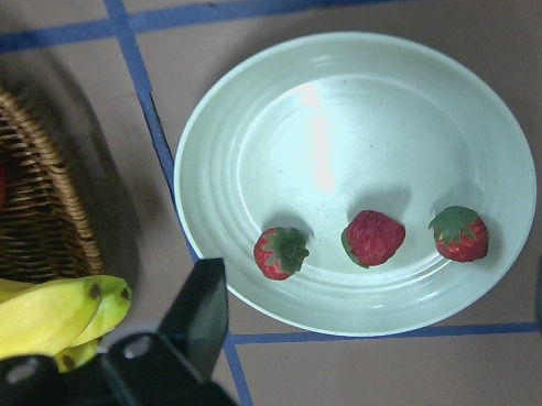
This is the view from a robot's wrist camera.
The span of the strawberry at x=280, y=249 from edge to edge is 1.2 in.
